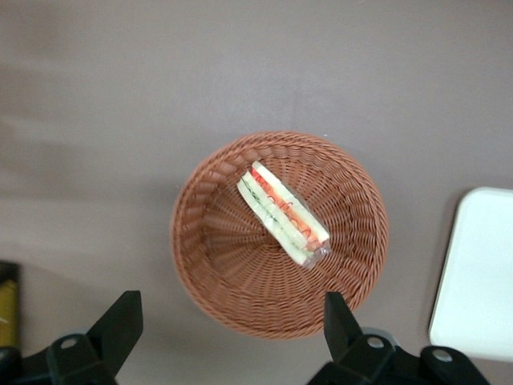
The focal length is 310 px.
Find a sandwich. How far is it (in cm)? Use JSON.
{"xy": [282, 213], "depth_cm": 36.9}
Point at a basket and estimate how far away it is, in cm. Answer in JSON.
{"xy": [209, 265], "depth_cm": 47.0}
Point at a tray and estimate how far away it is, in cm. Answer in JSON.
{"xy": [481, 273], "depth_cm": 47.5}
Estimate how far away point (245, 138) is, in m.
0.391
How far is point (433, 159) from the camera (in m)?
0.449
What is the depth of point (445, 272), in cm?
47.3
